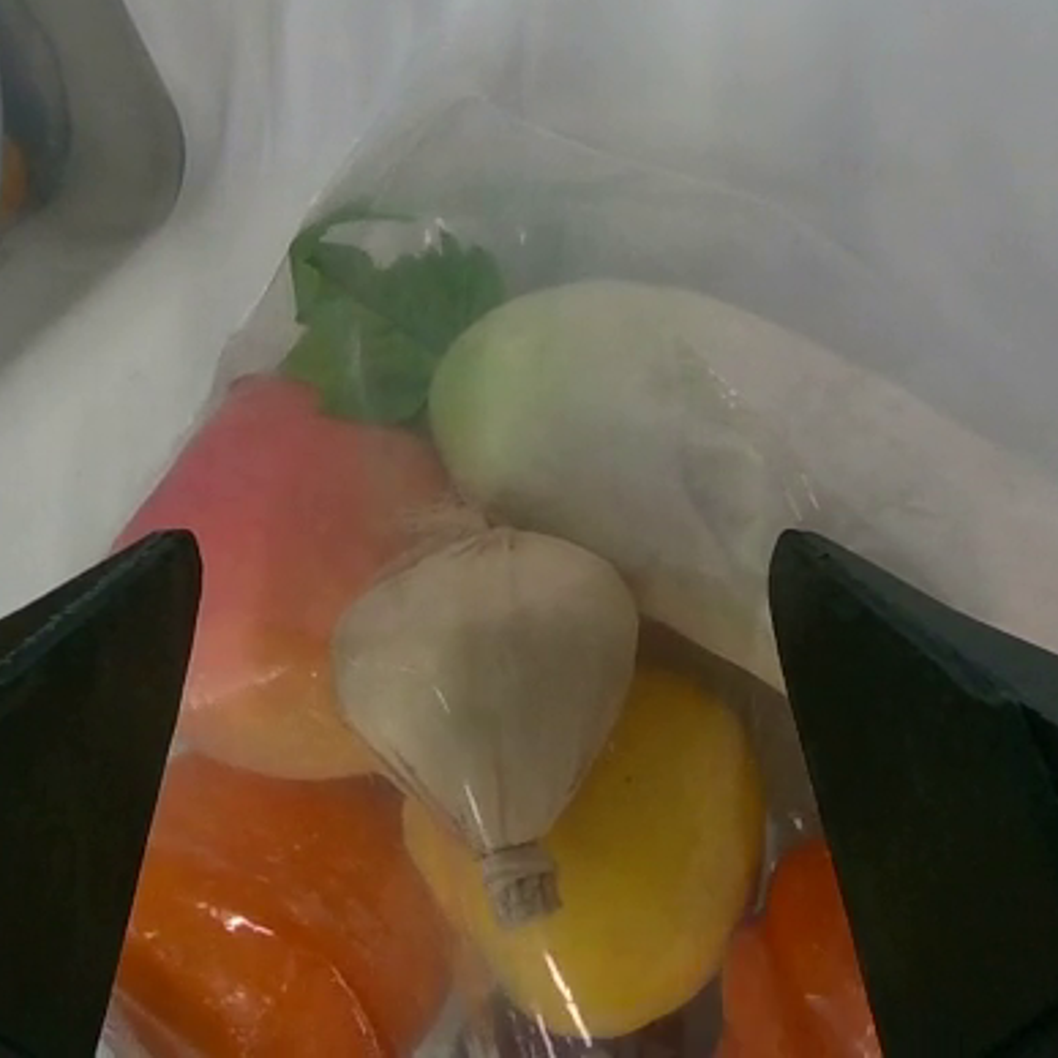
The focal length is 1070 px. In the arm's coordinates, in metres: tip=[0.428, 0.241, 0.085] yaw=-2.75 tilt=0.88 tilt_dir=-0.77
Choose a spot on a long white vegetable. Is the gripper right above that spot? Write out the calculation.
Long white vegetable: pixel (661, 429)
Spot straight below the gripper: (581, 510)
Error right in the picture ≈ 0.009 m
Error up in the picture ≈ 0.012 m
Picture right, in the arm's axes = (cos(yaw), sin(yaw)) = (cos(-2.75), sin(-2.75)) = (-0.924, -0.382)
Picture up, in the arm's axes = (-sin(yaw), cos(yaw)) = (0.382, -0.924)
Move = error right × picture right + error up × picture up = 0.009 × (-0.924, -0.382) + 0.012 × (0.382, -0.924) = (-0.004, -0.015) m
Target = tip + move = (0.428, 0.241) + (-0.004, -0.015) = (0.424, 0.226) m
Length of the move = √((-0.004)² + (-0.015)²) = 0.016 m
Lined up (within 0.02 m)? 0.016 < 0.02, so yes
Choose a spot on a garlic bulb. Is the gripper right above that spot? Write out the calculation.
Garlic bulb: pixel (486, 661)
Spot straight below the gripper: (581, 510)
Error right in the picture ≈ -0.003 m
Error up in the picture ≈ -0.018 m
Picture right, in the arm's axes = (cos(yaw), sin(yaw)) = (cos(-2.75), sin(-2.75)) = (-0.924, -0.382)
Picture up, in the arm's axes = (-sin(yaw), cos(yaw)) = (0.382, -0.924)
Move = error right × picture right + error up × picture up = -0.003 × (-0.924, -0.382) + (-0.018) × (0.382, -0.924) = (-0.004, 0.018) m
Target = tip + move = (0.428, 0.241) + (-0.004, 0.018) = (0.424, 0.259) m
Length of the move = √((-0.004)² + 0.018²) = 0.018 m
Lined up (within 0.02 m)? 0.018 < 0.02, so yes
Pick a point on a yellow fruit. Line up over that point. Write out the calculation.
Yellow fruit: pixel (655, 846)
Spot straight below the gripper: (581, 510)
Error right in the picture ≈ 0.017 m
Error up in the picture ≈ -0.050 m
Picture right, in the arm's axes = (cos(yaw), sin(yaw)) = (cos(-2.75), sin(-2.75)) = (-0.924, -0.382)
Picture up, in the arm's axes = (-sin(yaw), cos(yaw)) = (0.382, -0.924)
Move = error right × picture right + error up × picture up = 0.017 × (-0.924, -0.382) + (-0.050) × (0.382, -0.924) = (-0.035, 0.040) m
Target = tip + move = (0.428, 0.241) + (-0.035, 0.040) = (0.393, 0.281) m
Length of the move = √((-0.035)² + 0.040²) = 0.053 m
Lined up before moving (within 0.02 m)? 0.053 ≥ 0.02, so no
